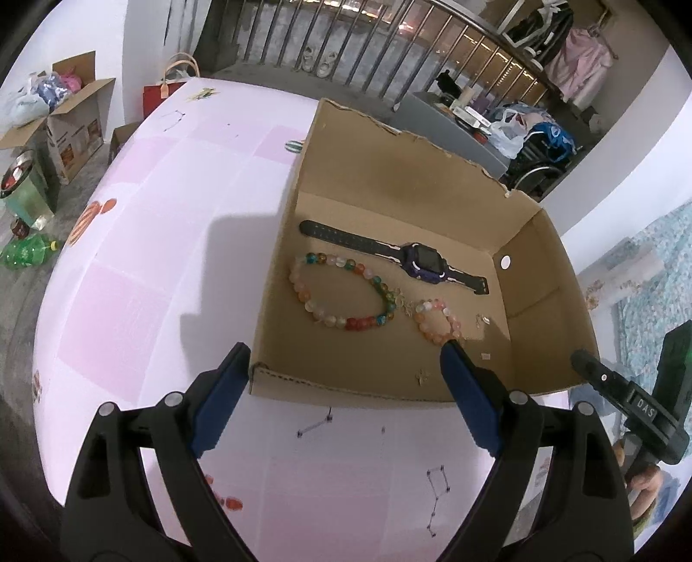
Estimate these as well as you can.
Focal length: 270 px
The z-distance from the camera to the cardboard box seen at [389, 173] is 26.0 centimetres.
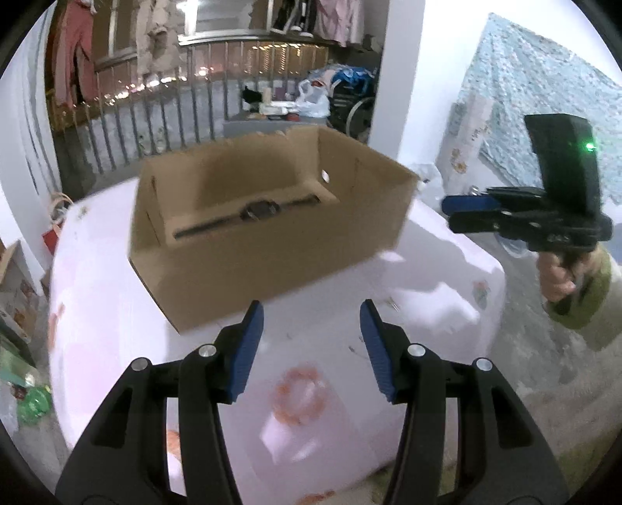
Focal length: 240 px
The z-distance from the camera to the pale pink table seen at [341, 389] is 18.7 centimetres.
